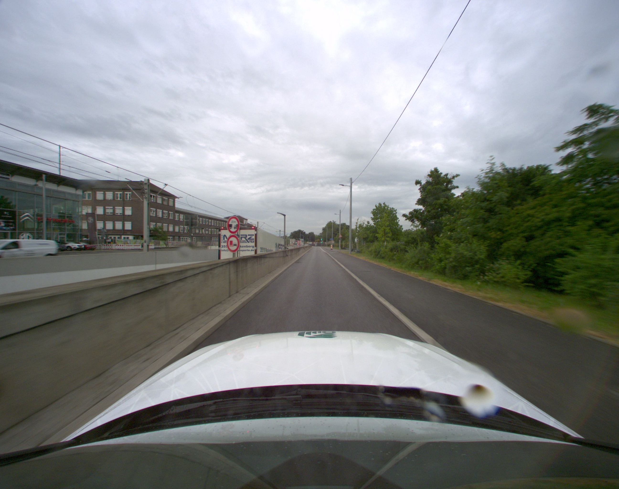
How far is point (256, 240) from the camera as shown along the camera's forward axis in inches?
613

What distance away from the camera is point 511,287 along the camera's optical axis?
7967 millimetres

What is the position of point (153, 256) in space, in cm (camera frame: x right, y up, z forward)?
(-1149, -97, 1658)

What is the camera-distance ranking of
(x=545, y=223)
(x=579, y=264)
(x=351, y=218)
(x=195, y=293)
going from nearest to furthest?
(x=195, y=293), (x=579, y=264), (x=545, y=223), (x=351, y=218)

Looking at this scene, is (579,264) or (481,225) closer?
(579,264)

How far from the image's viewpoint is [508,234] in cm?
948

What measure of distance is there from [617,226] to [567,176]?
3625 mm

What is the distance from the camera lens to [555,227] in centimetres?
780

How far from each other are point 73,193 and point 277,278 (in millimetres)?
52736

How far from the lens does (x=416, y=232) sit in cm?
2710

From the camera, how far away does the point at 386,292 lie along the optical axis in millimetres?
6843

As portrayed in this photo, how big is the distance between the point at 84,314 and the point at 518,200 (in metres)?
14.6

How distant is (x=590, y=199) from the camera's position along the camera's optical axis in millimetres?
7950

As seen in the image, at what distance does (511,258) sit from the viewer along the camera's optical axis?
25.7ft

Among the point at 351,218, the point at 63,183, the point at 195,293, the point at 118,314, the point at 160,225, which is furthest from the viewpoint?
the point at 160,225

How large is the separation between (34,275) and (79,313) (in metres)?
11.8

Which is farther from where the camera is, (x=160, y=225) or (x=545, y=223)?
(x=160, y=225)

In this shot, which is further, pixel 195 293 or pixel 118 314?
pixel 195 293

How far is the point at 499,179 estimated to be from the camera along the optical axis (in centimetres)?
1031

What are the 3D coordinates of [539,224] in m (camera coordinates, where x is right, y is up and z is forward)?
(7.92, 0.65, 8.11)

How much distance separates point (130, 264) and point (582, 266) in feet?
65.6

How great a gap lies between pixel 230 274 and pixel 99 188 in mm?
76603

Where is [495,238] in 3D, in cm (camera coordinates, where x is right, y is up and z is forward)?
(840, 22, 1072)
